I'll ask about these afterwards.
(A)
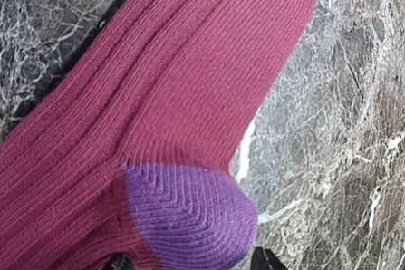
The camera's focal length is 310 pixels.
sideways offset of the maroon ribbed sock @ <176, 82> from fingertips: left 0.6 cm
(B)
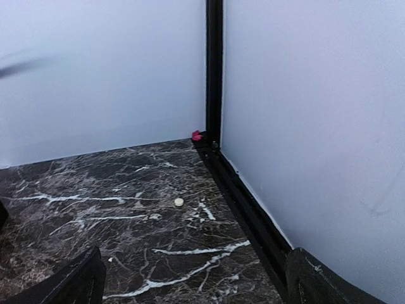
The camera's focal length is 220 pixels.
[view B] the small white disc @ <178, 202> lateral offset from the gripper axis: left 2.7 cm
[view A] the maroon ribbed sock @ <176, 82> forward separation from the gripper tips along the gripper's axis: 4.5 cm
